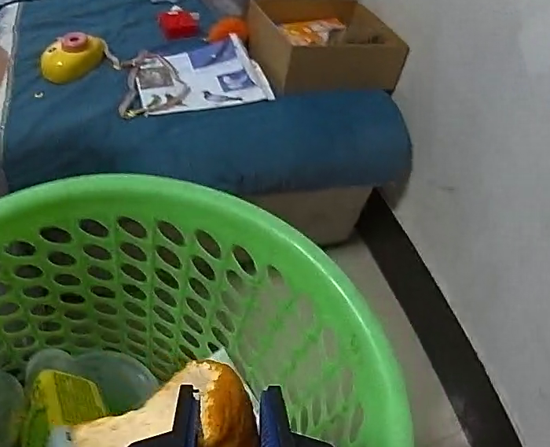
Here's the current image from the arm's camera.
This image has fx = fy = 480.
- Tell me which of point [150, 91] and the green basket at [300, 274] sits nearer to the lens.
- the green basket at [300, 274]
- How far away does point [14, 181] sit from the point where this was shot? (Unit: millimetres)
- roughly 682 millimetres
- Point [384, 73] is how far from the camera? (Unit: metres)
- roughly 0.913 metres
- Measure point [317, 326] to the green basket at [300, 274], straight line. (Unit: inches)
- roughly 1.2 inches
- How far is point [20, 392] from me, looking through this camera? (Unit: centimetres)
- roughly 24.7 centimetres
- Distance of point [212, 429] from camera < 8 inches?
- yes
